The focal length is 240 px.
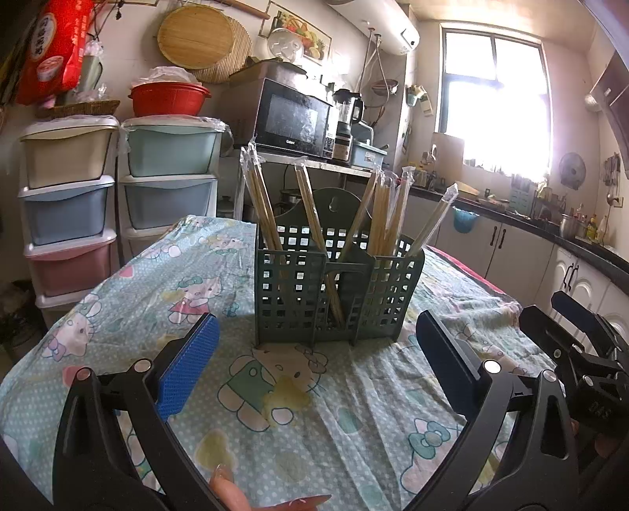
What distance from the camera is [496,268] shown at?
1.199m

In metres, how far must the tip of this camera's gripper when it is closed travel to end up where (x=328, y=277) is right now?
0.098

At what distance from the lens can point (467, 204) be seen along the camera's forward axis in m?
1.260

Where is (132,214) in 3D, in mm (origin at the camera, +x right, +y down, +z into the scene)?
(-538, -109, 567)

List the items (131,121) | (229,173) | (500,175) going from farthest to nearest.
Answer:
(500,175) > (229,173) > (131,121)

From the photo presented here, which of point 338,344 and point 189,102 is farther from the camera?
point 189,102

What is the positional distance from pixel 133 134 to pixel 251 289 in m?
0.564

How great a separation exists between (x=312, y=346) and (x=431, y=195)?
1.488 m

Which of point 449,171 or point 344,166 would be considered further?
point 449,171

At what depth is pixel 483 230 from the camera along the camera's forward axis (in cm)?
122.7

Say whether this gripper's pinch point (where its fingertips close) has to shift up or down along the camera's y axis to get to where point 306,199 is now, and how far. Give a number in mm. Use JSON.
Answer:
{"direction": "up", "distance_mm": 90}

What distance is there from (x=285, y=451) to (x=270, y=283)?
0.145 metres

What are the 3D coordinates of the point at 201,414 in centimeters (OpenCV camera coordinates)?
(-8.6, 12.4, 13.9)

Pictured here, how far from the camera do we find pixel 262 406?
16.3 centimetres

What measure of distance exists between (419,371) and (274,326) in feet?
0.525

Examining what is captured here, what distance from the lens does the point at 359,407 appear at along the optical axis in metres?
0.172

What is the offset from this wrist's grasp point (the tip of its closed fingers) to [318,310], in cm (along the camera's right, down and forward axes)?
(0.5, 2.5, 10.6)

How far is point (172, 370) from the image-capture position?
0.064m

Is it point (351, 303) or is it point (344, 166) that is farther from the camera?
point (344, 166)

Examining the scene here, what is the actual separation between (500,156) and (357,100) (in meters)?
1.398

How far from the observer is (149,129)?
482 millimetres

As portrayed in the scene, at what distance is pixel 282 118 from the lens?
0.803m

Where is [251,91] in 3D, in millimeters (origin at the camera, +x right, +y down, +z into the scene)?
(-225, -570, 715)

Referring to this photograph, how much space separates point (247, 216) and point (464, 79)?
7.566 ft

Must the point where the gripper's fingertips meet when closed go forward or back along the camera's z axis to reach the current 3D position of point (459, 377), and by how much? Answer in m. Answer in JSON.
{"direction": "back", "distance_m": 0.065}

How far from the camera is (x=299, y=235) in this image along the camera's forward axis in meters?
0.277

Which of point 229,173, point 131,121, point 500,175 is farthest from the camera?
point 500,175
